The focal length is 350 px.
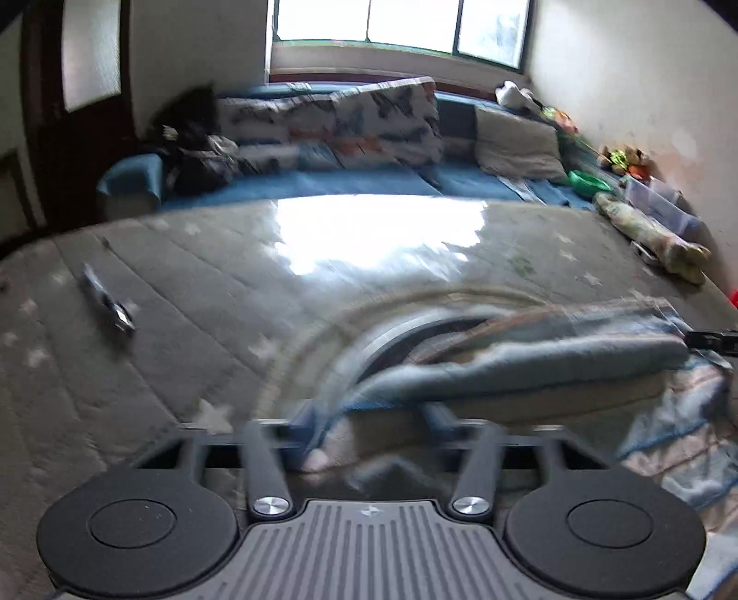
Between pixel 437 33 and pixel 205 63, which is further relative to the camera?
pixel 437 33

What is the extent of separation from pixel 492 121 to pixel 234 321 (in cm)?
193.5

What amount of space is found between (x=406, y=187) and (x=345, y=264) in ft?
3.750

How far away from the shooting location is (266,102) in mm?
1321

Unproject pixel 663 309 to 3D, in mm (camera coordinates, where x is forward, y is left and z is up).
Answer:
(289, -342, 15)

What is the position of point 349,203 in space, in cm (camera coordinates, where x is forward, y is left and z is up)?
(37.2, 2.6, 13.6)

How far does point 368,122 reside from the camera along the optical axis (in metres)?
1.448

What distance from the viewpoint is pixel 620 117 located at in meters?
1.402

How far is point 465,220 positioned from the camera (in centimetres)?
36.9

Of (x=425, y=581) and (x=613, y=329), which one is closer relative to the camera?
(x=425, y=581)

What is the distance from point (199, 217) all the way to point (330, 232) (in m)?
0.155

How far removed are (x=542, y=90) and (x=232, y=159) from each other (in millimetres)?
2380

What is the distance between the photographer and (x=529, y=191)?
148.0 cm

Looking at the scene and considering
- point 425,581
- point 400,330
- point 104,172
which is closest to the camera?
point 425,581

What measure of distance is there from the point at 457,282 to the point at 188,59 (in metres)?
1.870

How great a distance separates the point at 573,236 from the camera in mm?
389

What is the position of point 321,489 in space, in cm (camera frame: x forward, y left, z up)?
(14.2, 2.3, -7.6)

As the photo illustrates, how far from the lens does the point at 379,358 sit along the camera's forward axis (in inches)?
8.19

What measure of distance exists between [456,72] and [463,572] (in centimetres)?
279.1

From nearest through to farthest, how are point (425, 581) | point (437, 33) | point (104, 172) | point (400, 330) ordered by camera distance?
point (425, 581) < point (400, 330) < point (104, 172) < point (437, 33)

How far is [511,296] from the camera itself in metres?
0.269

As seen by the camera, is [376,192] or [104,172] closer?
[376,192]

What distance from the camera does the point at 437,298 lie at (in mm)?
256
